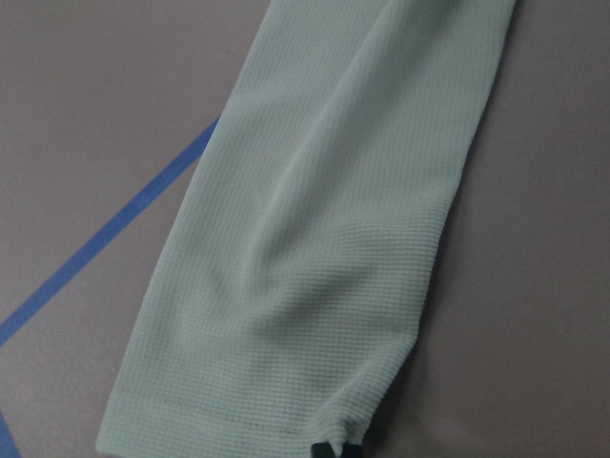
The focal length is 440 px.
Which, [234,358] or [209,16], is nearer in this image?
[234,358]

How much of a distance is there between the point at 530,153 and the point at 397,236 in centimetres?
6.5

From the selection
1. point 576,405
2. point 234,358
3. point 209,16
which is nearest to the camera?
point 576,405

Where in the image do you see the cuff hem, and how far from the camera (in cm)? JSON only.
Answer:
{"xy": [238, 410], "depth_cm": 18.1}

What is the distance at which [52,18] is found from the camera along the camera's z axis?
291 millimetres

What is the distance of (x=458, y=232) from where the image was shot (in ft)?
0.599

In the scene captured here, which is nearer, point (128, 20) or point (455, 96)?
point (455, 96)

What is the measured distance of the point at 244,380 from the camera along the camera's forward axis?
0.183m

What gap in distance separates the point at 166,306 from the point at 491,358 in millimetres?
140

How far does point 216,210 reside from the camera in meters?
0.214

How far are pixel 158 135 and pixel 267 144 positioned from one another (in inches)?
2.52

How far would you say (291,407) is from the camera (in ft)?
0.573

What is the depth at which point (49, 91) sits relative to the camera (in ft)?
0.888

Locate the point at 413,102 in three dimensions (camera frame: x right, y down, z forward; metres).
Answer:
(0.049, -0.059, 0.204)

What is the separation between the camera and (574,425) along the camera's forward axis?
153 millimetres

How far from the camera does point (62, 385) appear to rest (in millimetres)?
207

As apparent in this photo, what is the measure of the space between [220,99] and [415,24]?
10.4cm

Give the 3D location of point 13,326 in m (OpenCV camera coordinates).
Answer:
(-0.148, 0.048, 0.224)
